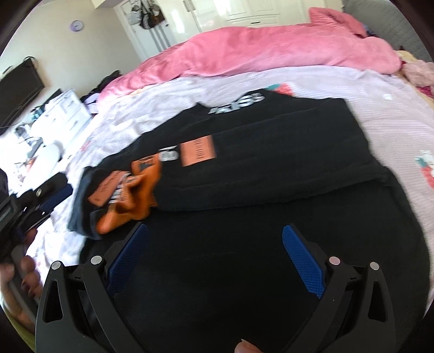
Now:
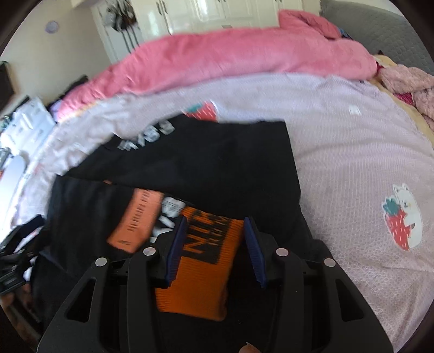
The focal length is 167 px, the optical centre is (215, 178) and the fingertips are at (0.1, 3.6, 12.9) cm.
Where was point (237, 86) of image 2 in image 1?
[298, 74]
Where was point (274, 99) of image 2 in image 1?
[331, 84]
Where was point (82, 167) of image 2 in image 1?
[163, 130]
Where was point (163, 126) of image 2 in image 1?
[254, 95]
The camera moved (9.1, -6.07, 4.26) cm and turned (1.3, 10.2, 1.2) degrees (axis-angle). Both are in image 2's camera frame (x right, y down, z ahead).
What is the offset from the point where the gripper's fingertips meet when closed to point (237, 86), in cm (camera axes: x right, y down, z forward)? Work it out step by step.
Match in image 1: (298, 74)
Lens distortion: too large to triangulate
Estimated depth ~ 28.5 cm
Right of the camera ~ 4.2 cm
Down from the camera ~ -17.8 cm
From the fingertips = (right, down, depth) - fingertips = (4.2, -17.8, 28.5) - (0.1, 3.6, 12.9) = (4.1, -21.4, 15.6) cm
Is that point where the fingertips would close? no
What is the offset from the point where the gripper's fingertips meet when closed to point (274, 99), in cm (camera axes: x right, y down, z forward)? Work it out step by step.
Match in image 1: (331, 84)
Lens distortion: too large to triangulate
Estimated depth ~ 24.0 cm
Right of the camera ~ 9.8 cm
Down from the camera ~ -13.0 cm
From the fingertips = (right, down, depth) - fingertips = (9.8, -13.0, 24.0) - (0.1, 3.6, 12.9) = (9.7, -16.6, 11.1) cm
Is that point where the fingertips would close? no
